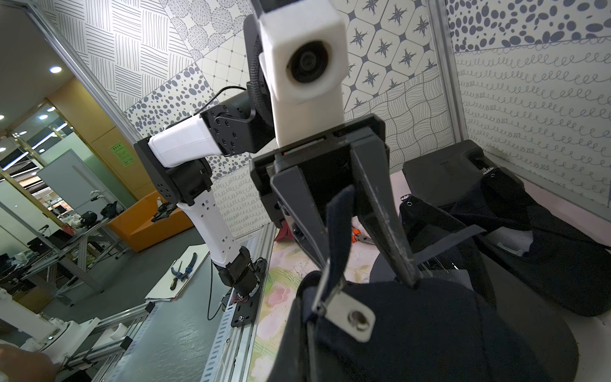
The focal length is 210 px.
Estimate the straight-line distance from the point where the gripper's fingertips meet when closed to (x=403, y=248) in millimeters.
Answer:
55

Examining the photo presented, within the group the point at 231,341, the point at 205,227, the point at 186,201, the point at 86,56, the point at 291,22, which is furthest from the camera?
the point at 86,56

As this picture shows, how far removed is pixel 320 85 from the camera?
0.111 m

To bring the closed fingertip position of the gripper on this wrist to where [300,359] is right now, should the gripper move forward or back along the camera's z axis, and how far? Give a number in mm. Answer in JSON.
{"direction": "back", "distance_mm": 29}

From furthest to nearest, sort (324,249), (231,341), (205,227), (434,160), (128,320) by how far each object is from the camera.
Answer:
(128,320), (434,160), (231,341), (205,227), (324,249)

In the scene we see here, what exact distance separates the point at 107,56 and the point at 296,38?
889mm

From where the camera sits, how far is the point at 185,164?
415mm

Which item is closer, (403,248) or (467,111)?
(403,248)

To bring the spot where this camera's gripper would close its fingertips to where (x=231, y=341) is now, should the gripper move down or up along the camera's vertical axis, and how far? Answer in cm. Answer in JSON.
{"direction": "down", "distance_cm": 30.7}

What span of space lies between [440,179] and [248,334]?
0.594 m

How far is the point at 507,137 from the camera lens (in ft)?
1.806

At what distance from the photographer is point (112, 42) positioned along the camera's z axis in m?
0.643

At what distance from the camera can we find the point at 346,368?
0.064 m

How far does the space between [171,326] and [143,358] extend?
3.65 inches

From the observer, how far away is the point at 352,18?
2.012 ft

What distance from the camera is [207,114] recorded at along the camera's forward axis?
0.870 ft

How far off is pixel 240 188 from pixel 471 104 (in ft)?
2.677

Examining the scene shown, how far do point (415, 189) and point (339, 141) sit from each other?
479mm

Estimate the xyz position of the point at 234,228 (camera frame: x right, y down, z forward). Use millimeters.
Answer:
(-299, 170, 942)

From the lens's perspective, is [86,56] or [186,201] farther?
[86,56]

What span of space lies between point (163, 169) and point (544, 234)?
0.667m

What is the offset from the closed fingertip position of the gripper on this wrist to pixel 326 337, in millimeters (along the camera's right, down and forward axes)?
(7, -4, -25)

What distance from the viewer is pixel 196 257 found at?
3.130ft

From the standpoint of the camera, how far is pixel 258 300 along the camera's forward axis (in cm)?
59.1

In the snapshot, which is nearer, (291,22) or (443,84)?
(291,22)

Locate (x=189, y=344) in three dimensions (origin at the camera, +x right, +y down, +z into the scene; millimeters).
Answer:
(-312, 404, 587)

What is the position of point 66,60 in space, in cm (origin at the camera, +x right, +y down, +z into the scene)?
(-72.5, -36.1, 65.4)
